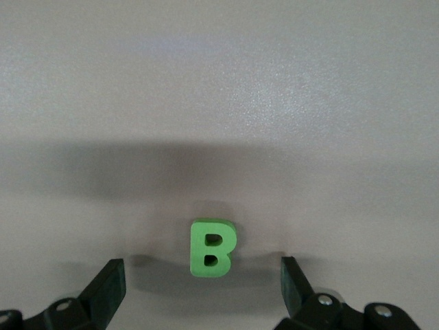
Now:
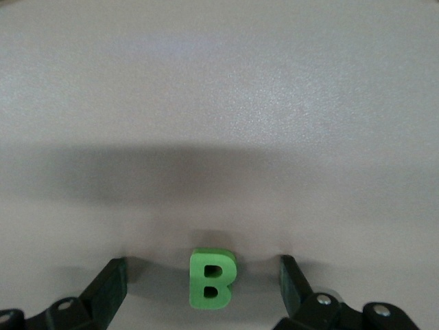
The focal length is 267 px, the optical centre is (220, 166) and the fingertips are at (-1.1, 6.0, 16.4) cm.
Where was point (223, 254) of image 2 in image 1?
[223, 223]
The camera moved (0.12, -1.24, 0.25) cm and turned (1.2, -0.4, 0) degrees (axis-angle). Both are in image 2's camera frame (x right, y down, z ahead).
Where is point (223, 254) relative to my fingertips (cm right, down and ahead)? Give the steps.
In image 1: (223, 223)
Lens distortion: small
With the camera's turn undone = (223, 223) rotated by (-1.2, 0.4, 0) degrees = (225, 229)
Parallax in y = 229 − 254 = -25 px
Pixels from centre = 229 − 166 = 63 px
Depth = (focal length × move down − pixels from centre × move ahead) ÷ parallax = (267 × (-1.24) − 63 × 0.25) ÷ (-25) = (-331.08 − 15.75) ÷ (-25) = -346.83 ÷ (-25) = 13.9 cm
Right of the camera = (x − centre x) × depth ÷ focal length = (223 − 220) × 13.9 ÷ 267 = 0.2 cm
Down from the camera = (y − centre y) × depth ÷ focal length = (254 − 166) × 13.9 ÷ 267 = 4.6 cm
From the fingertips = (right, down, depth) − fingertips = (0.2, 4.6, 13.9) − (-1.1, 6.0, 16.4) = (1.3, -1.4, -2.5) cm
Is that point where the fingertips would close? maybe
